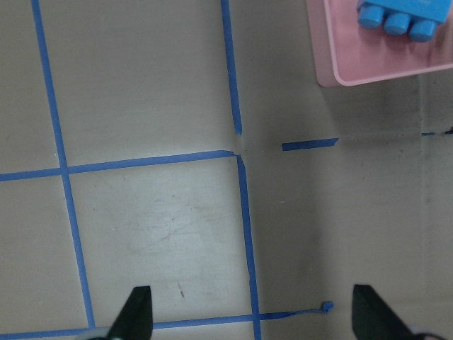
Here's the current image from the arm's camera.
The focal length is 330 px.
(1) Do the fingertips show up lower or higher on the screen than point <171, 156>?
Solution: Lower.
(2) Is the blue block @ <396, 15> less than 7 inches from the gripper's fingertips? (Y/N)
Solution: N.
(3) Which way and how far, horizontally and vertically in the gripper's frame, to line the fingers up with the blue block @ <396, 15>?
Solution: 6.2 inches to the right, 7.7 inches up.
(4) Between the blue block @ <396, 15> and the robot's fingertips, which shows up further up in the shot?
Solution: The blue block @ <396, 15>.
